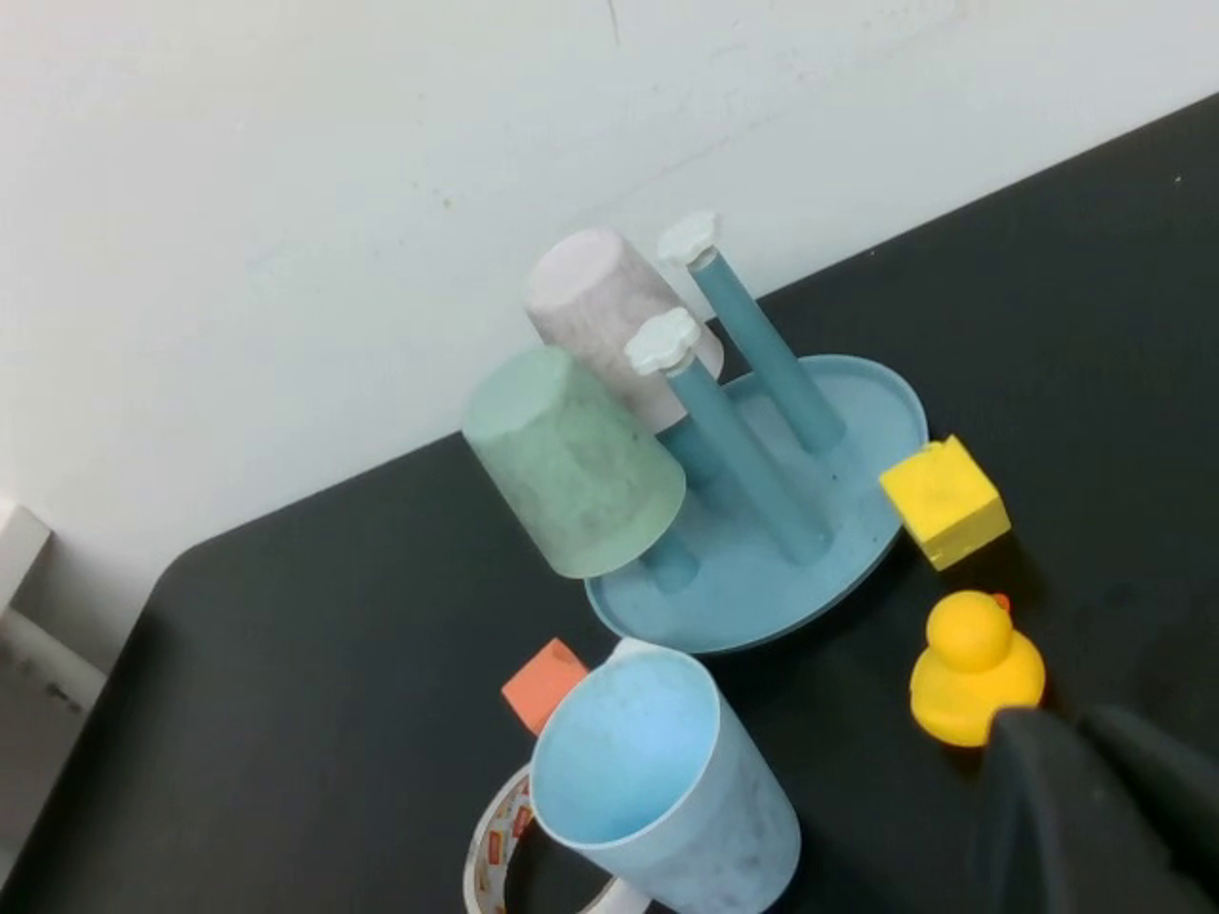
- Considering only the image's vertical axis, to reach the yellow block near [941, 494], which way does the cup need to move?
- Up
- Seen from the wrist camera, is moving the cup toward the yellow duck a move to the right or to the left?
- Right
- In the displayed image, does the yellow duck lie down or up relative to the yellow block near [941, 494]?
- Down
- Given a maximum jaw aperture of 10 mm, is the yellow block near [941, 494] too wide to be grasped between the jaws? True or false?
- True
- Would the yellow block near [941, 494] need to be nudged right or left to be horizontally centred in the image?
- Left
